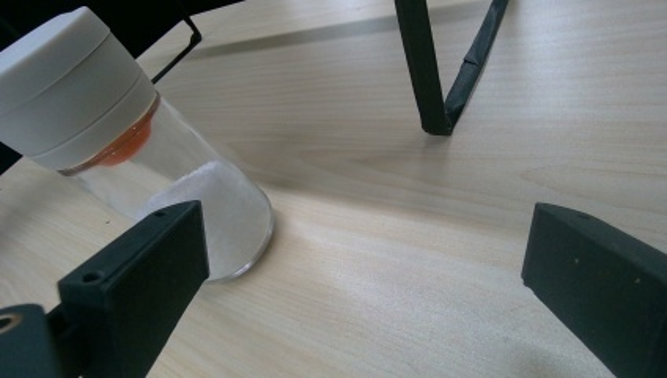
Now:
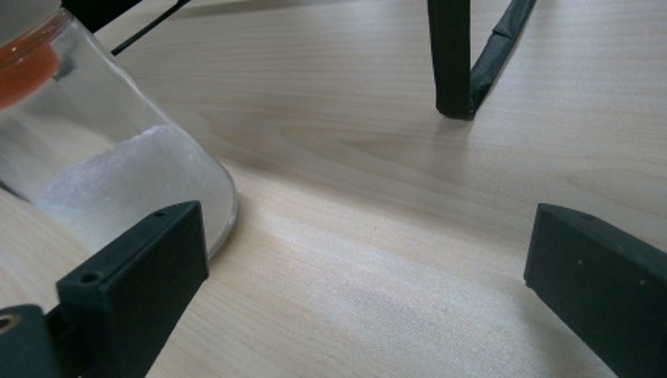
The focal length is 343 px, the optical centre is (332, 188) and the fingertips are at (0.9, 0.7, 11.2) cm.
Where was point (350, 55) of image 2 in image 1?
[347, 87]
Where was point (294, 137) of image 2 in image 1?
[311, 159]
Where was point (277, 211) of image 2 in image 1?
[305, 219]
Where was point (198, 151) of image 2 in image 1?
[244, 179]
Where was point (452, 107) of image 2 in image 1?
[433, 126]
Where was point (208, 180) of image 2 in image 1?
[253, 200]
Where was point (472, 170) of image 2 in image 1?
[453, 175]
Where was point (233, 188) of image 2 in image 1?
[269, 204]
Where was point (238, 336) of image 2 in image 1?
[287, 313]
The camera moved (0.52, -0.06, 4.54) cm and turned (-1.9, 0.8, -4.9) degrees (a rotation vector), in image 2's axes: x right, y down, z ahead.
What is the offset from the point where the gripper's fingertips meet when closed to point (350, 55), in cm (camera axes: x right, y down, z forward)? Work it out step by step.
Same point in image 1: (347, 87)
Lens distortion: small
Without the rotation = (347, 87) rotated by (1.9, -0.8, 4.9) degrees = (351, 76)
Disparity in y = 76 - 55 = 21 px
Pixels from centre = 76 - 188 = -112 px
Depth = (focal length * move down - pixels from centre * move ahead) / disparity = (343 * (-0.06) - (-112) * 4.54) / 21 = (-20.58 - (-508.48)) / 21 = 487.9 / 21 = 23.2 cm
Right of the camera = (x - centre x) * depth / focal length = (350 - 332) * 23.2 / 343 = 1.2 cm
Down from the camera = (y - centre y) * depth / focal length = (55 - 188) * 23.2 / 343 = -9.0 cm
From the fingertips = (right, down, depth) - fingertips = (1.2, -9.0, 23.2) - (0.9, 0.7, 11.2) = (0.3, -9.7, 12.0) cm
Between the fingers? no
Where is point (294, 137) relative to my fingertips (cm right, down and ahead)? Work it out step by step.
Same point in image 1: (311, 159)
Lens distortion: small
Without the rotation = (311, 159) rotated by (1.9, -0.8, 4.9) degrees = (309, 146)
Disparity in x = 309 - 294 = 15 px
Pixels from centre = 309 - 332 = -23 px
Depth = (focal length * move right - pixels from centre * move ahead) / disparity = (343 * 0.52 - (-23) * 4.54) / 15 = (178.36 - (-104.42)) / 15 = 282.78 / 15 = 18.9 cm
Right of the camera = (x - centre x) * depth / focal length = (294 - 332) * 18.9 / 343 = -2.1 cm
Down from the camera = (y - centre y) * depth / focal length = (137 - 188) * 18.9 / 343 = -2.8 cm
From the fingertips = (right, down, depth) - fingertips = (-2.1, -2.8, 18.9) - (0.9, 0.7, 11.2) = (-3.0, -3.5, 7.7) cm
Between the fingers? no
